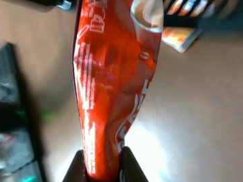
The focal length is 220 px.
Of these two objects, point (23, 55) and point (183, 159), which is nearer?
point (183, 159)

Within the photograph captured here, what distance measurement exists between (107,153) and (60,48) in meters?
0.414

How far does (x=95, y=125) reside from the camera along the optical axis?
0.246ft

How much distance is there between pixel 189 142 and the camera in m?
0.307

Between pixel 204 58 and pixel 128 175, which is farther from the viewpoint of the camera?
pixel 204 58

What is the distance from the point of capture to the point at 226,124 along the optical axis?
295 millimetres

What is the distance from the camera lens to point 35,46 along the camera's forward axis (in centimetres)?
49.0

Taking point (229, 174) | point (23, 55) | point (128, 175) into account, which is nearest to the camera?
point (128, 175)

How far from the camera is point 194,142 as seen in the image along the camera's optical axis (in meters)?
0.305

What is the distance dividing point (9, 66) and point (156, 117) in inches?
13.77

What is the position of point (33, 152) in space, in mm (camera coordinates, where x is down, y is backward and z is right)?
(112, -388, -160)

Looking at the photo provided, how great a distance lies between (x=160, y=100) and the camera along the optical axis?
0.338 meters

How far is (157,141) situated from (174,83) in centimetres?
8.9

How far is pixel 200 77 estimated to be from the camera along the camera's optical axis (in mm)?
322

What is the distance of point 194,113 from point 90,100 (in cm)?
26.4

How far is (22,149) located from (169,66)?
302mm

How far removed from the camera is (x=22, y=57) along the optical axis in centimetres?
49.9

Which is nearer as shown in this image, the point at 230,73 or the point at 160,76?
the point at 230,73

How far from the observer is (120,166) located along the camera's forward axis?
0.075 m

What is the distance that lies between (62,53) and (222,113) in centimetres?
31.3

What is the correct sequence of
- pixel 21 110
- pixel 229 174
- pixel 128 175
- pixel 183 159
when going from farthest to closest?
pixel 21 110, pixel 183 159, pixel 229 174, pixel 128 175

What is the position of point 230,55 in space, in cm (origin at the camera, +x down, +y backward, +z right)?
(-4.9, -31.4, 14.7)

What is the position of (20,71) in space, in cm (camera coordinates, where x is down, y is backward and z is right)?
(-4.5, -49.0, -23.4)
